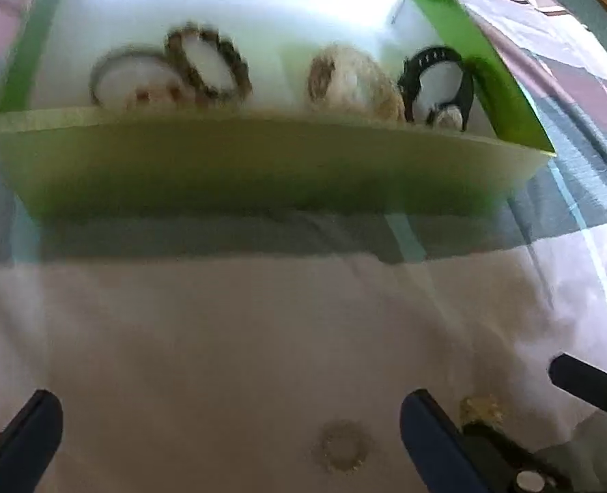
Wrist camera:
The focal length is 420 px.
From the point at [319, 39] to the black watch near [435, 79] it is 0.093 m.
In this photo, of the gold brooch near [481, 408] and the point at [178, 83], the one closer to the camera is the gold brooch near [481, 408].
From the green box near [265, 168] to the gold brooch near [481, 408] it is 0.163 m.
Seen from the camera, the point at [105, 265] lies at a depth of 0.175 m.
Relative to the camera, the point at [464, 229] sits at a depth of 0.254 m.
